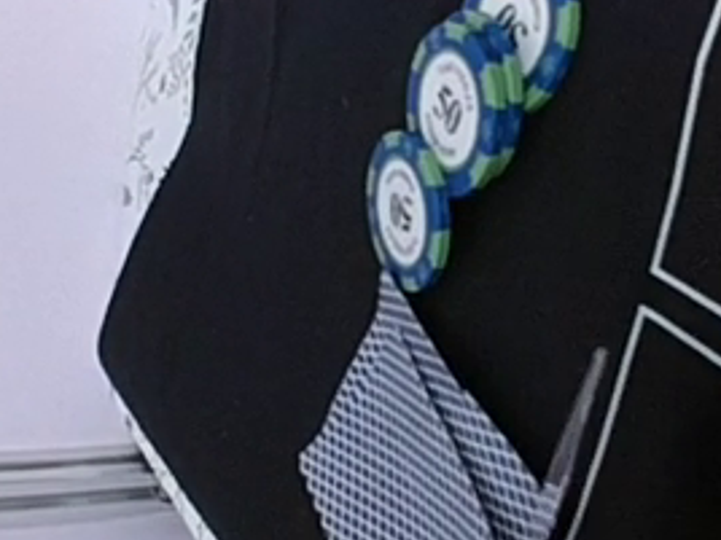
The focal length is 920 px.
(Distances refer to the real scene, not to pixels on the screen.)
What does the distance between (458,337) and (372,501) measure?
5.7cm

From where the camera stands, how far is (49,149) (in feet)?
1.461

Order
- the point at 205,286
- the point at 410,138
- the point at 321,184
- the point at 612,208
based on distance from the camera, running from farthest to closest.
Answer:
the point at 205,286 > the point at 321,184 > the point at 410,138 > the point at 612,208

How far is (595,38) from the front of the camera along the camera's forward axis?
17.4 cm

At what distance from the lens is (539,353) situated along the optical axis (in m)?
0.187

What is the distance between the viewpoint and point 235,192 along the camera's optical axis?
0.324 m

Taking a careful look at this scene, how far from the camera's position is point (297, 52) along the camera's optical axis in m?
0.286

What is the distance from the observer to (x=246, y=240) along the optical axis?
0.313 meters

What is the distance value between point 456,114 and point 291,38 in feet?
0.356

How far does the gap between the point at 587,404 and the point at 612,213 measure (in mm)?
37

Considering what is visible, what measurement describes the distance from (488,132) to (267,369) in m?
0.131

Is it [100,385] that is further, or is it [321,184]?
[100,385]

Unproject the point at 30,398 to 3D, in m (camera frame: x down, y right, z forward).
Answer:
(0.071, -0.183, 0.484)

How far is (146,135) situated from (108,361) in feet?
0.386

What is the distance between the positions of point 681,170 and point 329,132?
133 millimetres

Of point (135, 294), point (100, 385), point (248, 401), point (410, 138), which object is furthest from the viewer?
point (100, 385)

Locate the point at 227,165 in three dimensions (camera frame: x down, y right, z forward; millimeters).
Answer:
(-38, -49, 331)

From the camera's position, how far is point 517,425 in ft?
0.632

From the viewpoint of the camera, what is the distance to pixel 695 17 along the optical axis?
151 millimetres

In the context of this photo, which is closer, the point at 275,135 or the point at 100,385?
the point at 275,135

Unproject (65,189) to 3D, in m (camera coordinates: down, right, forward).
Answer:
(-0.040, -0.152, 0.457)

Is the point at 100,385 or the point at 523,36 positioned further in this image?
the point at 100,385

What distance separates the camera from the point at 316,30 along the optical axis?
275 mm
